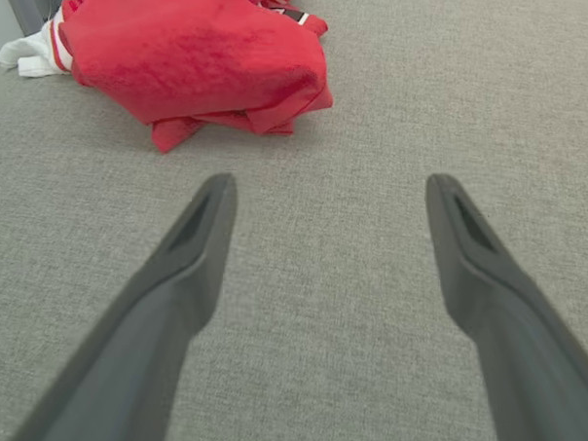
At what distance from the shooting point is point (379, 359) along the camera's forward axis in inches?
8.21

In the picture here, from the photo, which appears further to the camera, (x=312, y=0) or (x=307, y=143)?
(x=312, y=0)

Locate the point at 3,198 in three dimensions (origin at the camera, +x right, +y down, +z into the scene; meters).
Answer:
(-0.152, -0.012, 0.255)

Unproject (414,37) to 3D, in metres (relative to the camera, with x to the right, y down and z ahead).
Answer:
(0.089, -0.136, 0.337)

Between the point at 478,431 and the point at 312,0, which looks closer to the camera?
the point at 478,431

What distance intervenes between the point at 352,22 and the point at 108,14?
0.584 feet

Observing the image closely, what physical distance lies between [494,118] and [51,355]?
0.264 meters

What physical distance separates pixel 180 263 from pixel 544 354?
0.056m

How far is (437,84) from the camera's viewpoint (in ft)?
0.987

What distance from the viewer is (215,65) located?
0.716 feet

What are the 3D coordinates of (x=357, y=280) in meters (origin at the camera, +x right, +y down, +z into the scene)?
(0.030, 0.028, 0.225)

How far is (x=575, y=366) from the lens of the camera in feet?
0.209

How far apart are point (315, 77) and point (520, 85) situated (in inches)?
6.29

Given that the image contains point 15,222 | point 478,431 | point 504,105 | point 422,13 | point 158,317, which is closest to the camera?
point 158,317

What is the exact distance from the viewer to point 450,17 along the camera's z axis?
0.358m

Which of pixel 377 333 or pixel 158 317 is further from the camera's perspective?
pixel 377 333

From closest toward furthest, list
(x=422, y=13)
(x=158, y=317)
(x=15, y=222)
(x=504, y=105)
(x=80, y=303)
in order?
(x=158, y=317), (x=80, y=303), (x=15, y=222), (x=504, y=105), (x=422, y=13)

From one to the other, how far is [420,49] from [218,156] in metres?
0.169

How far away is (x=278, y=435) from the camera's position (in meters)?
0.199

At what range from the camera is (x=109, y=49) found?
221mm

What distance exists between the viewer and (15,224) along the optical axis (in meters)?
0.245

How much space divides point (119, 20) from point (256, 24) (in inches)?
2.77

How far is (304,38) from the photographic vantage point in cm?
22.3
